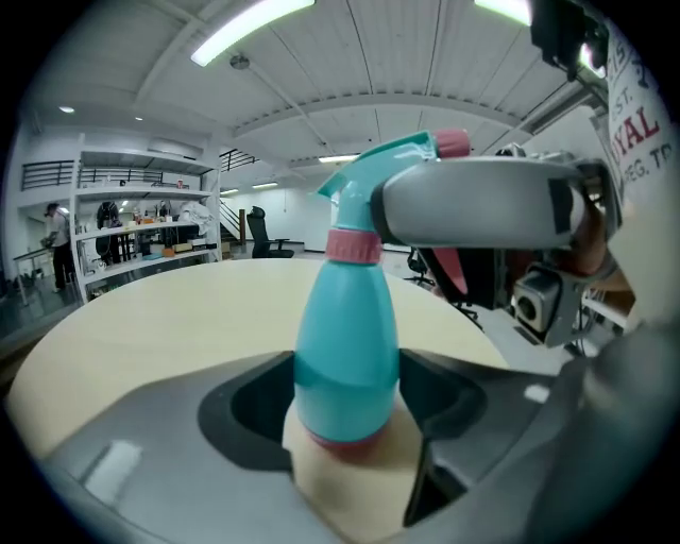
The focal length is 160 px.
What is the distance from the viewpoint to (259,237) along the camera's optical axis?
2189 mm

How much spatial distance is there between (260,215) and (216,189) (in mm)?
919

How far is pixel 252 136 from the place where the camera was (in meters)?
2.509

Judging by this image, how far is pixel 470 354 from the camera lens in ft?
0.602

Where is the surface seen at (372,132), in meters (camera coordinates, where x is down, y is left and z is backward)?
(-2.743, -0.577, -2.527)

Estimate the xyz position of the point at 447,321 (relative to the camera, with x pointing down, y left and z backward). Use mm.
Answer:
(96, -206, -275)

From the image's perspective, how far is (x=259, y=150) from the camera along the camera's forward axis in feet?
9.953

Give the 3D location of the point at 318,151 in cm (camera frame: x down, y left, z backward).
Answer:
(-306.3, 62.2, -347.7)

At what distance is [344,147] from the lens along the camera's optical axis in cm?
322.3

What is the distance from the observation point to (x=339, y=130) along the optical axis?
2.524m

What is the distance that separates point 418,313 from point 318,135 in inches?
145.65

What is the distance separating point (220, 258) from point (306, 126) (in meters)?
2.868

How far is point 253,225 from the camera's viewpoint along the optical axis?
2.087 m

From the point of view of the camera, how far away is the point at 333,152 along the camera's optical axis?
11.292 feet

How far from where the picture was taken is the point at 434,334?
24.1cm
